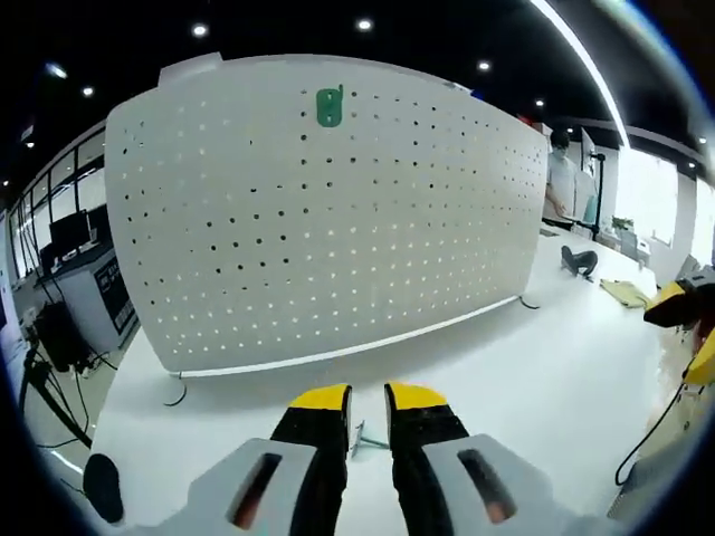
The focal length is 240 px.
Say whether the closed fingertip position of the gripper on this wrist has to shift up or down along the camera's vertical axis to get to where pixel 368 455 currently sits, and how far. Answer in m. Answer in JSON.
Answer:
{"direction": "down", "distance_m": 0.131}

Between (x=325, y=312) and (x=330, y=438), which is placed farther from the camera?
(x=325, y=312)

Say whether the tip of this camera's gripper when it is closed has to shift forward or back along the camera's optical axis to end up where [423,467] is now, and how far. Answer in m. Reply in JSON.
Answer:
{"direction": "back", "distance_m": 0.080}

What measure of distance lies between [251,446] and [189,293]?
0.771 feet

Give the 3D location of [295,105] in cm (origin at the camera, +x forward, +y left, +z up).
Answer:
(18.3, 6.7, 16.6)

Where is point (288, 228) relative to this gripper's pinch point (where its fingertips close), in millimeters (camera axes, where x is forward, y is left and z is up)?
(110, 74, 98)

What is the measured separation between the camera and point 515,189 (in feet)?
1.087

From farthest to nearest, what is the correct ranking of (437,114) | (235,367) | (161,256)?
(235,367)
(437,114)
(161,256)

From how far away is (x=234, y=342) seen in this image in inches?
10.23

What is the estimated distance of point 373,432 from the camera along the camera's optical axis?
21.2 cm

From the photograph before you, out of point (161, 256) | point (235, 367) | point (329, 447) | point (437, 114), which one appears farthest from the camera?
point (235, 367)

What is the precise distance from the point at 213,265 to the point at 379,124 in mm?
234

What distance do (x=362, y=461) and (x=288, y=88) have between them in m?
0.375

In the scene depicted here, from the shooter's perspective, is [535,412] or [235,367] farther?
[235,367]

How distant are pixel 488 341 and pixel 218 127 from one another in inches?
18.36

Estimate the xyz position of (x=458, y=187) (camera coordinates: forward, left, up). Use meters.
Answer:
(0.287, -0.130, 0.118)

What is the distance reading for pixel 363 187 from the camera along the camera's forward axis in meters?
0.244

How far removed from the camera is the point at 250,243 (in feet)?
0.739

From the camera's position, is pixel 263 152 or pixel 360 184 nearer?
pixel 263 152

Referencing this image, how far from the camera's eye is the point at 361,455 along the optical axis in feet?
0.609

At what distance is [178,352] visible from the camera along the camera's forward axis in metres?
0.234

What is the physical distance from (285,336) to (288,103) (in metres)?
0.270

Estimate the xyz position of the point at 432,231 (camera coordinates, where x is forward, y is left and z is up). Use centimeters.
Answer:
(30.0, -9.3, 5.6)

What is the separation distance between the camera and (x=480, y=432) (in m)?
0.195

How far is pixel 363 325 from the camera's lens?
0.321 meters

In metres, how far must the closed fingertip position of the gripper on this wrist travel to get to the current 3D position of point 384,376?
0.186

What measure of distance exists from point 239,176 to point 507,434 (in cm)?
39.7
